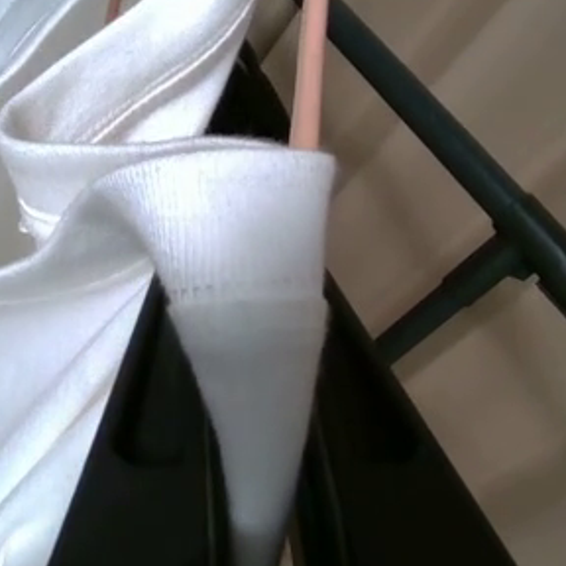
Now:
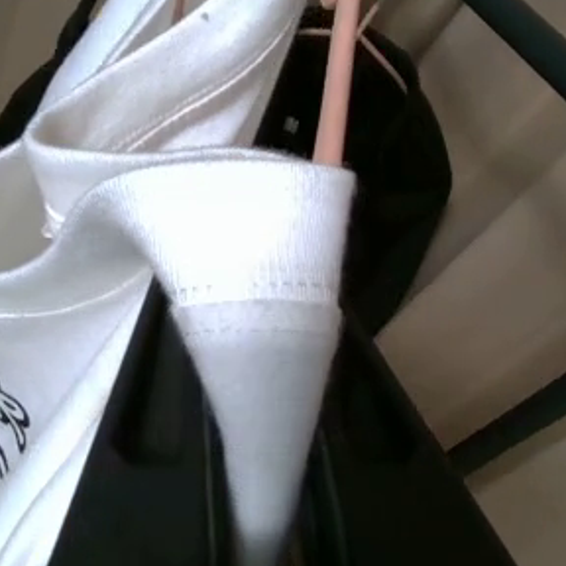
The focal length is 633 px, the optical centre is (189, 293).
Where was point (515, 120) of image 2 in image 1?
[349, 105]
